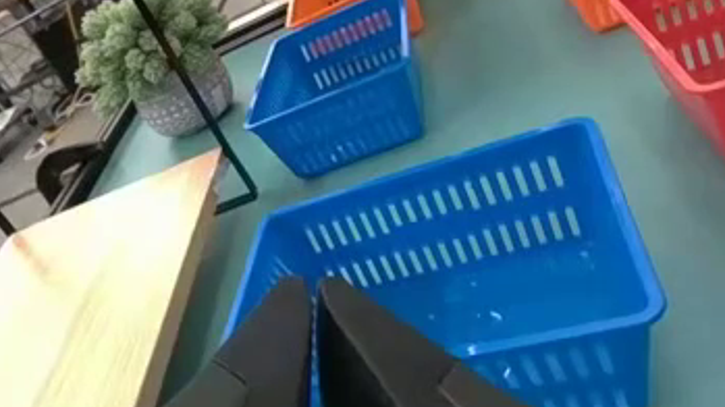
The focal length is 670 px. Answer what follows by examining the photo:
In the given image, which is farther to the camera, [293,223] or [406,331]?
[293,223]

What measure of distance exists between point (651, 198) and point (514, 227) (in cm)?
8.7

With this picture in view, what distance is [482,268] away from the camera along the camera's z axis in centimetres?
44.5

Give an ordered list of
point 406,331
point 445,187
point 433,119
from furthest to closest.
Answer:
point 433,119
point 445,187
point 406,331

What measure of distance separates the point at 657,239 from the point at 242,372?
15.45 inches

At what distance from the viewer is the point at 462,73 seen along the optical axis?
25.96 inches

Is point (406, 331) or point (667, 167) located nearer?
point (406, 331)

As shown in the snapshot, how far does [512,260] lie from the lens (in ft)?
1.441

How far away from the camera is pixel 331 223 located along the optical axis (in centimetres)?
43.9

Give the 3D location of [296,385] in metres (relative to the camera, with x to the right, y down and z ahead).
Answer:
(-0.007, 0.018, 0.069)

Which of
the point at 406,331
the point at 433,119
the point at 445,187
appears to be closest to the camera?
the point at 406,331

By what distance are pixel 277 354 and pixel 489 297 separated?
14.33 inches

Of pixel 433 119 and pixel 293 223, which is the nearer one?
pixel 293 223

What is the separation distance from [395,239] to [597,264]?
0.384 feet

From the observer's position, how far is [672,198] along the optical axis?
0.438 m

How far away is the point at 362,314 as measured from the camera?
90mm

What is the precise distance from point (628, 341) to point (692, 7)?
295 millimetres

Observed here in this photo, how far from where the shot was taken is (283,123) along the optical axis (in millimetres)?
599

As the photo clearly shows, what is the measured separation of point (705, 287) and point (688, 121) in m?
0.147

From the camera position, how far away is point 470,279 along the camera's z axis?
44.2 cm

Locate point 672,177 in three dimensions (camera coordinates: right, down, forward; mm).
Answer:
(189, -17, 452)

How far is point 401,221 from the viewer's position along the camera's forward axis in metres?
0.436

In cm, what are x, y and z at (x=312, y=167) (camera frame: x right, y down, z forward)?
(-4.8, -3.4, 63.2)
